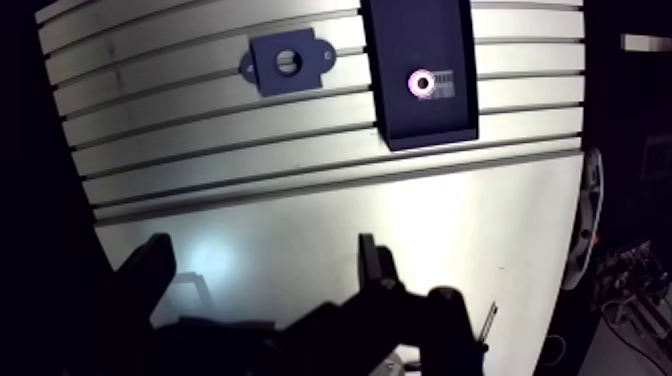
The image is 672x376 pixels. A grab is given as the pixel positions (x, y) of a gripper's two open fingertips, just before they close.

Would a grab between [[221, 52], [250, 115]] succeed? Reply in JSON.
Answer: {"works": false, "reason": "misses"}

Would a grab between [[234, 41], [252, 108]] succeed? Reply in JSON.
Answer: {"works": false, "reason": "slips"}

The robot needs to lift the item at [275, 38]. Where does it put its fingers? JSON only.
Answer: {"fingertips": [[281, 27], [293, 96]]}

